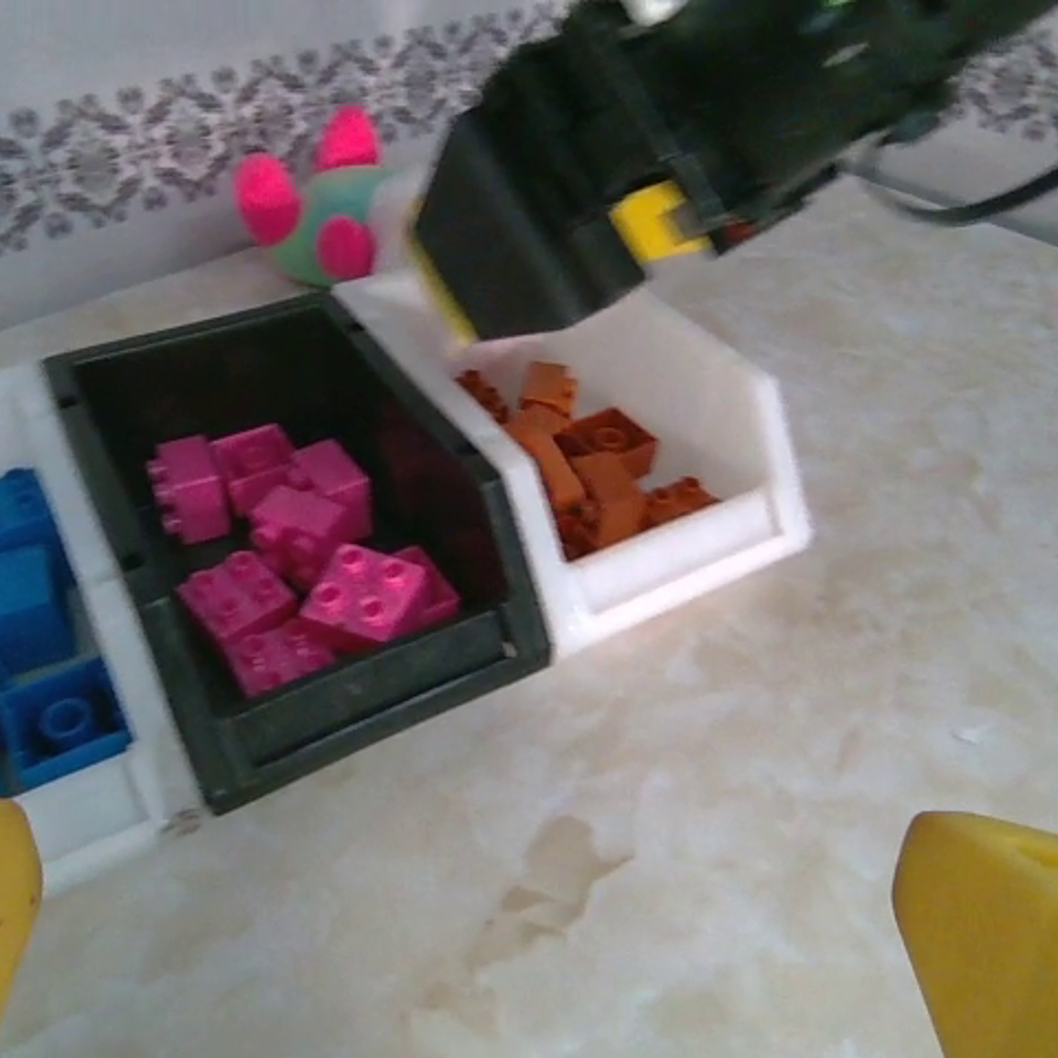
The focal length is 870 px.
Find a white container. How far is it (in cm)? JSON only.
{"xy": [640, 358], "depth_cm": 38.5}
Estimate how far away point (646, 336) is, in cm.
37.5
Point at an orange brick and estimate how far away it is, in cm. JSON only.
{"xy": [552, 386], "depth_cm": 39.9}
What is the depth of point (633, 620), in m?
0.304
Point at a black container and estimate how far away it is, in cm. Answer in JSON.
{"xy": [298, 364], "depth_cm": 37.2}
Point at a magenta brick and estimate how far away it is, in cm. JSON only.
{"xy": [186, 474], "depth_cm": 34.6}
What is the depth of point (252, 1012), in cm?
23.7
